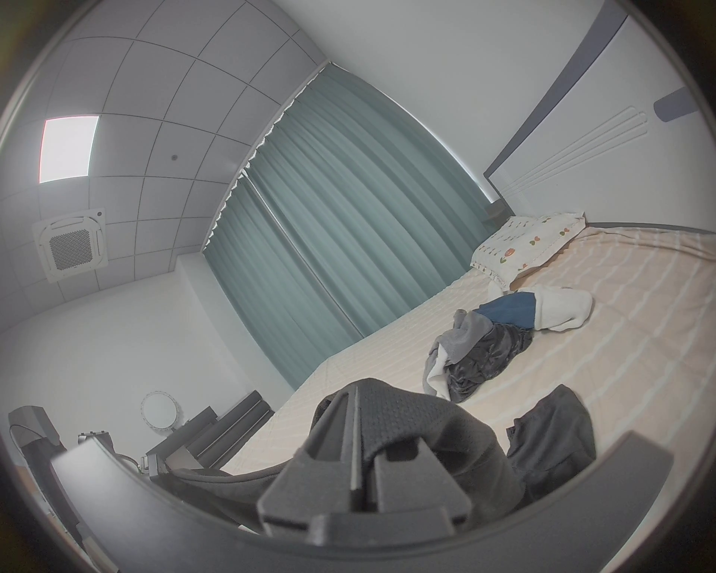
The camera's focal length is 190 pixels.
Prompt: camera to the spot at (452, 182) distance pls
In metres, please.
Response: 1.385 metres

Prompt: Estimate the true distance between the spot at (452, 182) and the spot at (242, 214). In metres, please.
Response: 2.442 metres

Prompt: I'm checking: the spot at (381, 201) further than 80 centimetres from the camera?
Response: Yep

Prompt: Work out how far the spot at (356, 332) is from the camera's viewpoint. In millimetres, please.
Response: 2024 millimetres

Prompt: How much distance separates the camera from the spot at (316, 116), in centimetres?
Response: 157.0 centimetres

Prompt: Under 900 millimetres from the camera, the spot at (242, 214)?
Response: Nope

